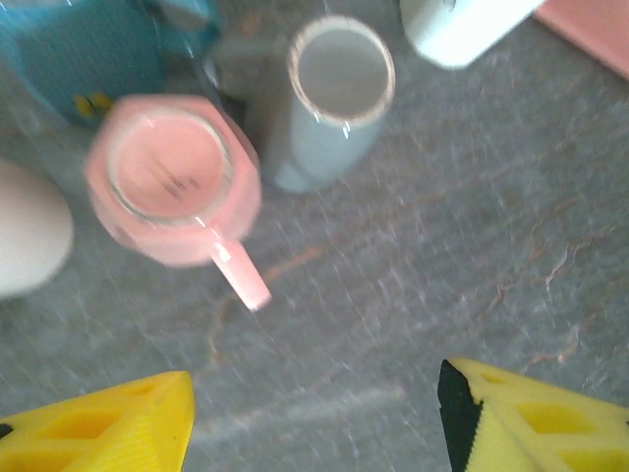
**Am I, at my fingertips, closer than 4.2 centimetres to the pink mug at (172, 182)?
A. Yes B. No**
B.

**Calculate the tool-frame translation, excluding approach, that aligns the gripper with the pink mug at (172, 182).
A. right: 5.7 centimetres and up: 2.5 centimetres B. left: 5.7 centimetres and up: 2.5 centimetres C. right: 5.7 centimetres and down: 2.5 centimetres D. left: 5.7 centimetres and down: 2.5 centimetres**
B.

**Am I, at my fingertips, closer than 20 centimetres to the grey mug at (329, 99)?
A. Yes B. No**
A.

